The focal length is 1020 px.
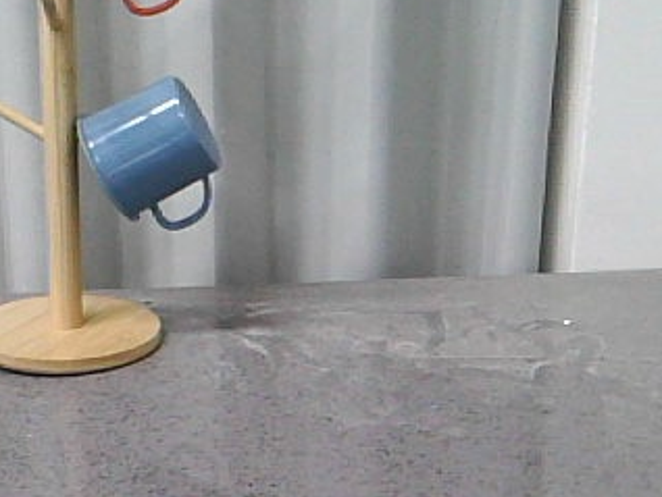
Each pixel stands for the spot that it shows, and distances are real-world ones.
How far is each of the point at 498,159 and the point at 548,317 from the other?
0.480 feet

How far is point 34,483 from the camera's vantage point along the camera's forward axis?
464mm

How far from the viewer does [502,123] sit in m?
0.81

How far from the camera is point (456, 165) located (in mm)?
815

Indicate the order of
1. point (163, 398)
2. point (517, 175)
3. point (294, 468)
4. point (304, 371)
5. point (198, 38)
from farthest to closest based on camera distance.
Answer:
point (517, 175) → point (198, 38) → point (304, 371) → point (163, 398) → point (294, 468)

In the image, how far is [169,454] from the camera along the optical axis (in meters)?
0.50

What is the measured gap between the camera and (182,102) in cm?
60.2

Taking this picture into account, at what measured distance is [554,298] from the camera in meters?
0.78

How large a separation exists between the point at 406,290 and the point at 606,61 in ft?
0.73

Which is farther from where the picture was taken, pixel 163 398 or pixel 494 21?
pixel 494 21

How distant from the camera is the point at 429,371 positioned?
62.4 centimetres

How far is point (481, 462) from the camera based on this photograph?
50.2cm

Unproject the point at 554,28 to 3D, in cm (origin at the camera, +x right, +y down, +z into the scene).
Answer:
(16.4, -16.3, 79.1)

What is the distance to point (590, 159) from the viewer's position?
81.1 centimetres

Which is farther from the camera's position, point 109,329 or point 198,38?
point 198,38

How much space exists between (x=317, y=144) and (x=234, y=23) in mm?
110

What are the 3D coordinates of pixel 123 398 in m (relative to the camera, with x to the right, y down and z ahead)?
(-0.118, 0.085, 0.568)

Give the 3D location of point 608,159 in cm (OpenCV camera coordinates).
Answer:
(21.2, -6.8, 81.4)

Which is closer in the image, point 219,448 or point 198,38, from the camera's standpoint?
point 219,448

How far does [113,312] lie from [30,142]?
159 mm

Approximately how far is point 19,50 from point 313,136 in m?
0.23

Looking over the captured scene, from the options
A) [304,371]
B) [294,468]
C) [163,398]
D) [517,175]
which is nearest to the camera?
[294,468]

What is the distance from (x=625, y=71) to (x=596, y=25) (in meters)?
0.04
